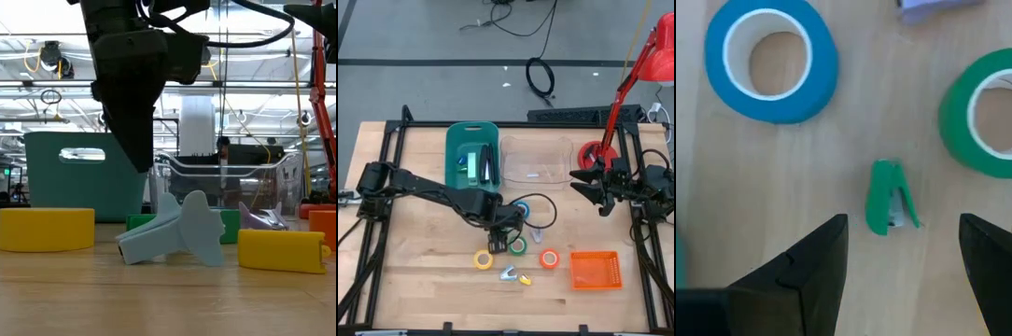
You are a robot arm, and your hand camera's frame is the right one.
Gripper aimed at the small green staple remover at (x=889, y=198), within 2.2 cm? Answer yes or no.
yes
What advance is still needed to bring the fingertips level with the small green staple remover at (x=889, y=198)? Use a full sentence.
The forward distance from the fingertips along the gripper's axis to the small green staple remover at (x=889, y=198) is 4.4 cm.
